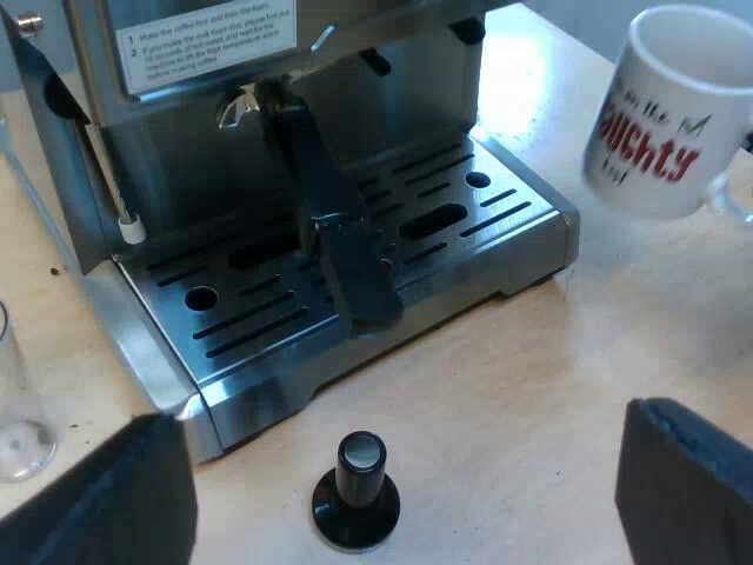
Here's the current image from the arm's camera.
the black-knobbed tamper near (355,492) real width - 1.8 inches
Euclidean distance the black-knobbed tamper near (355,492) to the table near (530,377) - 6.5 inches
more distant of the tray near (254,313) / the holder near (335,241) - the tray
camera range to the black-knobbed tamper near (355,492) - 14.4 inches
